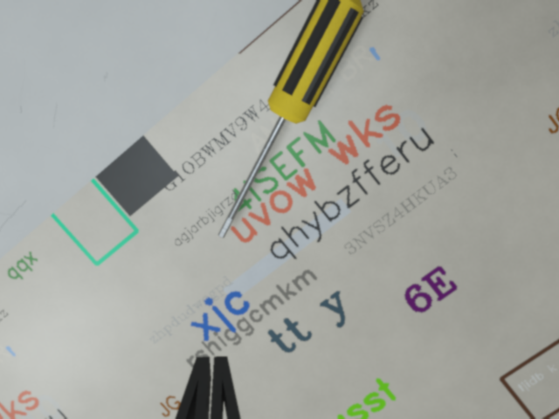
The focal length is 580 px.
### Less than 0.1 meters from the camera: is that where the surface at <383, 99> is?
no

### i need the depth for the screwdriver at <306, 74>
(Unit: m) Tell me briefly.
The camera is 0.240 meters from the screwdriver at <306, 74>.

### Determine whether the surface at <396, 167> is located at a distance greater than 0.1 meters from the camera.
yes

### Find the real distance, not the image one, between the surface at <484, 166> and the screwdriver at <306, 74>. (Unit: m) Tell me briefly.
Just about 0.093 meters.

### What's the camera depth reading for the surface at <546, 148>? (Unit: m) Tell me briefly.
0.264 meters, roughly.

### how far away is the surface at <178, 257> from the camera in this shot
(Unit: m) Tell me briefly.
0.280 meters.

